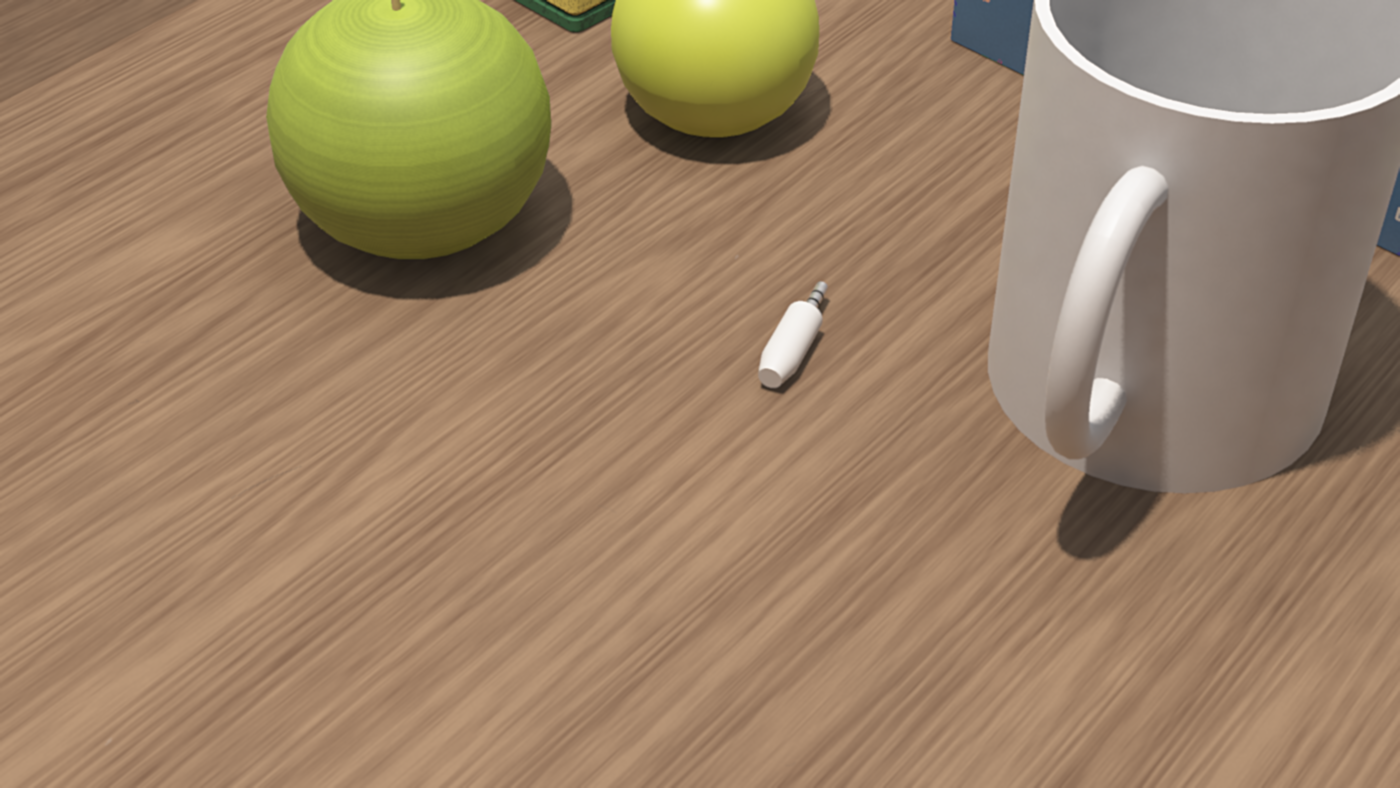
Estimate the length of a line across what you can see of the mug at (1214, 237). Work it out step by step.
Real size ≈ 8.4 cm
Edge pixels: (1007, 210), (1371, 258)
Size in the image = √((1371 − 1007)² + (258 − 210)²) = 367 px
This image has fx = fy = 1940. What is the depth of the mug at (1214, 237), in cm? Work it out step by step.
Depth = focal length × real size / size in the image = 1940 × 8.4 / 367 = 44.4 cm
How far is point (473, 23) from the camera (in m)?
0.512
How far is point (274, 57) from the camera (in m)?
0.622
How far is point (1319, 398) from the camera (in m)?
0.475
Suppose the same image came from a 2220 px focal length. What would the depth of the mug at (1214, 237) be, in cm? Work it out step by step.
Depth = focal length × real size / size in the image = 2220 × 8.4 / 367 = 50.8 cm
